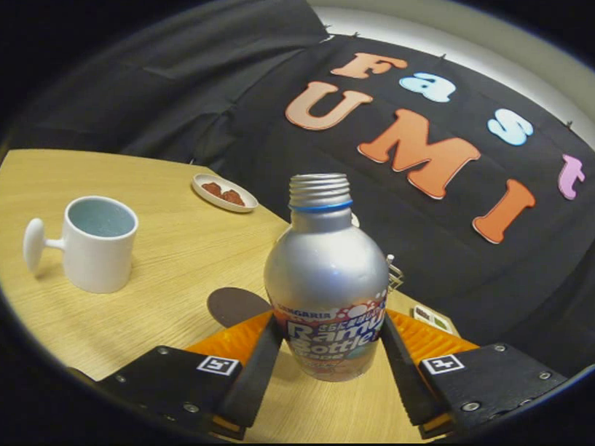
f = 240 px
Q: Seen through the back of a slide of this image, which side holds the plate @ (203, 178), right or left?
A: Right
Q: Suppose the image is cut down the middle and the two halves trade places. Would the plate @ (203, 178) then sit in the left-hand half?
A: No
